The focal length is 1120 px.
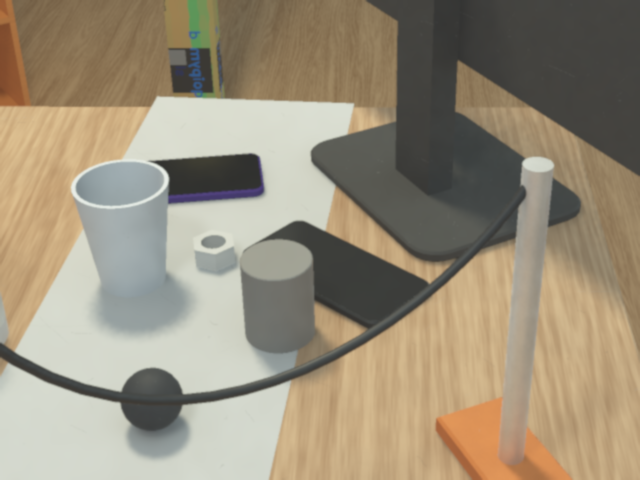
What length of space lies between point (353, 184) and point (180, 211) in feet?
0.508

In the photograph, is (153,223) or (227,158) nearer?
(153,223)

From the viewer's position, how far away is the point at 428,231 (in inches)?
36.65

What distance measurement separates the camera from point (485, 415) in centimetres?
73.5

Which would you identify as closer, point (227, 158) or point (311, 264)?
point (311, 264)

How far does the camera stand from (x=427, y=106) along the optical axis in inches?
36.84

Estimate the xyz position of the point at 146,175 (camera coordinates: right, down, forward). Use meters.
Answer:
(-0.136, -0.051, 0.882)

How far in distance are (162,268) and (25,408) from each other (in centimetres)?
16.5

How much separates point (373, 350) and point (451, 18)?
0.278m

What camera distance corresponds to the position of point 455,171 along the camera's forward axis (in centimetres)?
101.3

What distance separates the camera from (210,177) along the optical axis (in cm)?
101.8

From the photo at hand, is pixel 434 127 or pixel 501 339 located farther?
pixel 434 127

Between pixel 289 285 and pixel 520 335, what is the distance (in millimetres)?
199

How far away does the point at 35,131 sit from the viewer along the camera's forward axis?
112.1 cm

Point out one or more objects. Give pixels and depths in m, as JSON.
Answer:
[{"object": "ball", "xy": [151, 386], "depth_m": 0.730}, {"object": "cup", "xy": [125, 228], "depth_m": 0.836}]

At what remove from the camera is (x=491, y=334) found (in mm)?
831

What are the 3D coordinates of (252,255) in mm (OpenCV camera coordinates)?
(-49, 11, 807)

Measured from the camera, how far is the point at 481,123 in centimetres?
111.2
